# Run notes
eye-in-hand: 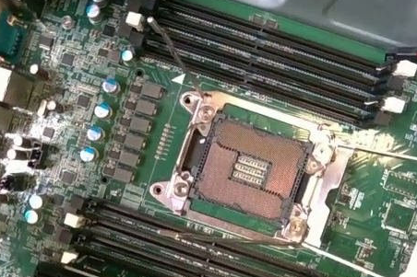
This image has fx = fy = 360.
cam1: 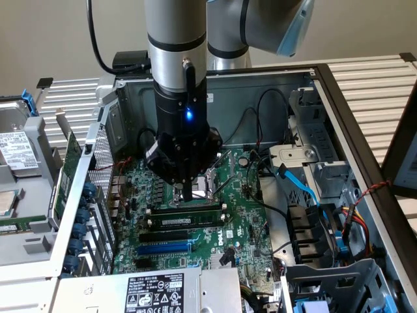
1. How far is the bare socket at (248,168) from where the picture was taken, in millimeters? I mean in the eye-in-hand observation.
213 millimeters
